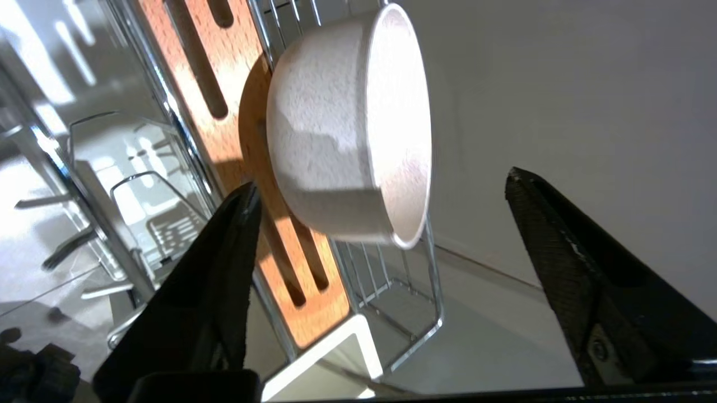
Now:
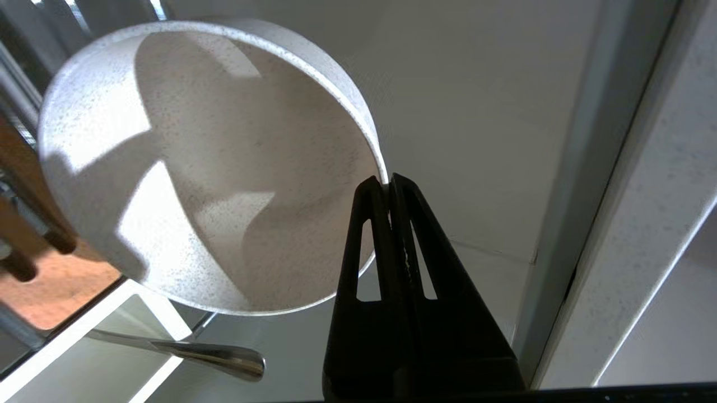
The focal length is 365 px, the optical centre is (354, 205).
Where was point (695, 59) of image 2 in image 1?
out of view
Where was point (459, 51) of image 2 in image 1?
[702, 139]
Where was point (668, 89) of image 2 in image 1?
out of view
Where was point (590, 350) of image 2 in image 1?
out of view
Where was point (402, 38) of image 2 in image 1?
[627, 124]
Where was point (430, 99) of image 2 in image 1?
[654, 184]
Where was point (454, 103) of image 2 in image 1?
[687, 191]
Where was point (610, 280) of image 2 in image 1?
out of view
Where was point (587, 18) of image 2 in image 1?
out of view
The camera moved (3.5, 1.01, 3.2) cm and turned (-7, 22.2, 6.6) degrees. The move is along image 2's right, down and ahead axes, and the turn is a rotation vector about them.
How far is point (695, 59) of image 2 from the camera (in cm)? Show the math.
Same point in image 1: out of view, so can't triangulate
Depth by eye ≈ 15.1 cm
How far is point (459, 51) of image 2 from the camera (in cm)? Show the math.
Same point in image 1: (702, 139)
Lens distortion: too large to triangulate
Depth by eye ≈ 20.7 cm
